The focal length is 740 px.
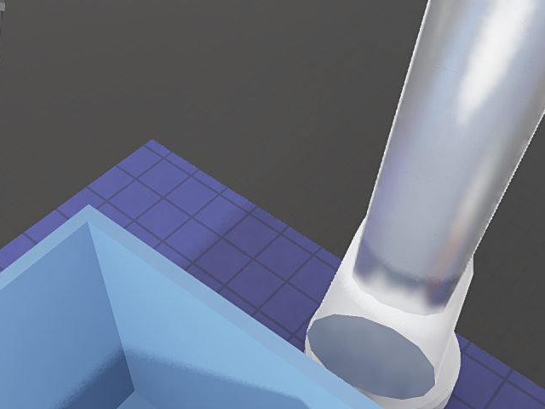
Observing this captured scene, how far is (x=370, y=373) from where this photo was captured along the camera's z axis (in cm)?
54.0

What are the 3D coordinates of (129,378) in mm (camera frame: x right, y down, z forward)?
(-115, 140, 590)

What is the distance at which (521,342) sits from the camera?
1.670 m

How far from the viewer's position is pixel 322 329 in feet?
1.724

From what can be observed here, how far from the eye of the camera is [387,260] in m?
0.470

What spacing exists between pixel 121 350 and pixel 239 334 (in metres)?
0.188

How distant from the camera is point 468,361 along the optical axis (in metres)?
0.633

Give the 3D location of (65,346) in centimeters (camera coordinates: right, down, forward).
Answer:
(-13.9, 9.5, 49.4)

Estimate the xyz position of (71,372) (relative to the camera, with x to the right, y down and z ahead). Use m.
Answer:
(-0.141, 0.118, 0.516)

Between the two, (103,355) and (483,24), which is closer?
(483,24)

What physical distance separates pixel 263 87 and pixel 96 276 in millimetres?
1824

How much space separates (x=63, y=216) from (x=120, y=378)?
0.223 meters

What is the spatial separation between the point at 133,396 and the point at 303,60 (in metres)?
1.863

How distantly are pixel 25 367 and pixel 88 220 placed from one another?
107 millimetres

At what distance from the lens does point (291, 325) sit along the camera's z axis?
65.5cm

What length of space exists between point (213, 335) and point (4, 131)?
6.136 ft

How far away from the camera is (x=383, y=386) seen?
21.43 inches

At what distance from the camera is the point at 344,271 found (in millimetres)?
542

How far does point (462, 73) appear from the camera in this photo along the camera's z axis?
0.347 meters
